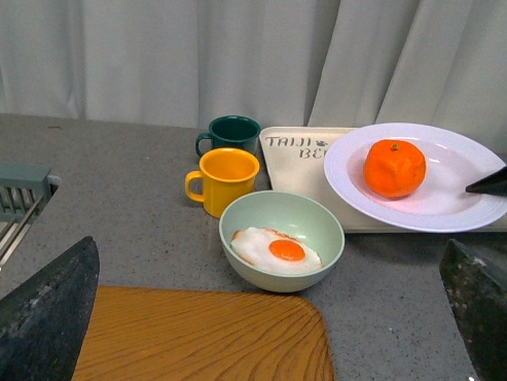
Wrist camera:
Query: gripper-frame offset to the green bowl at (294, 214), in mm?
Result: 71 millimeters to the right, 224 millimeters down and 334 millimeters forward
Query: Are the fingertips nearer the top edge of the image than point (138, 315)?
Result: yes
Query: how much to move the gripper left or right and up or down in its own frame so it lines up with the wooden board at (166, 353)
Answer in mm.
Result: 66 millimeters to the left and 254 millimeters down
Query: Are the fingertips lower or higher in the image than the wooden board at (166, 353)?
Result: higher
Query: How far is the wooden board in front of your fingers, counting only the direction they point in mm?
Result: 160 millimeters
